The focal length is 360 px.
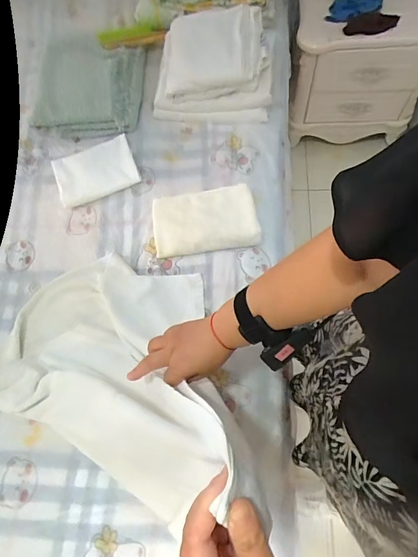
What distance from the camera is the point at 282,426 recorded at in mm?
752

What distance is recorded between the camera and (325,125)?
1327 millimetres

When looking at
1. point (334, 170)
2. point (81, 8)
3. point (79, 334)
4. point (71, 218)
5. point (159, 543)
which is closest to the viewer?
point (159, 543)

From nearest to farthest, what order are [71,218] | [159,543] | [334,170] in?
[159,543] → [71,218] → [334,170]

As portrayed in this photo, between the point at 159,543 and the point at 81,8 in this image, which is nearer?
the point at 159,543

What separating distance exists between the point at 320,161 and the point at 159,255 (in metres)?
0.96

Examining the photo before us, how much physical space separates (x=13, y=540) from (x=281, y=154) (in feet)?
3.38

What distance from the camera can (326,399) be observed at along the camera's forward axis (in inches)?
18.73

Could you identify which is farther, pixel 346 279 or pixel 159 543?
pixel 159 543

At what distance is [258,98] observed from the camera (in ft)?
2.99

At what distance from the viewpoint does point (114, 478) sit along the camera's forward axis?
27.67 inches

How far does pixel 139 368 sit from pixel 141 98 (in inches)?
30.16

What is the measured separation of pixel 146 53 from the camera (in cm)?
101.2

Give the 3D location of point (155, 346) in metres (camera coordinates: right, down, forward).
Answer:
(-0.075, 0.096, 0.508)

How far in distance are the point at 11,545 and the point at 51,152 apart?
0.89 meters

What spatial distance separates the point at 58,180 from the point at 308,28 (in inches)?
34.43

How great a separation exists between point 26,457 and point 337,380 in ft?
2.10

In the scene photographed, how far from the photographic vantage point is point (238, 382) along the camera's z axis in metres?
0.75

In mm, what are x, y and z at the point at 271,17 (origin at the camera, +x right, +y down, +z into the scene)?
(155, -652, 911)

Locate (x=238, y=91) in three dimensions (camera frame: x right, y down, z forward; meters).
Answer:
(0.074, -0.461, 0.896)

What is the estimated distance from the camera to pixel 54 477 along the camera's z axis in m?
0.71

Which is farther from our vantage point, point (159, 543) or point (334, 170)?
point (334, 170)

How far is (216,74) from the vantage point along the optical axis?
3.068 ft
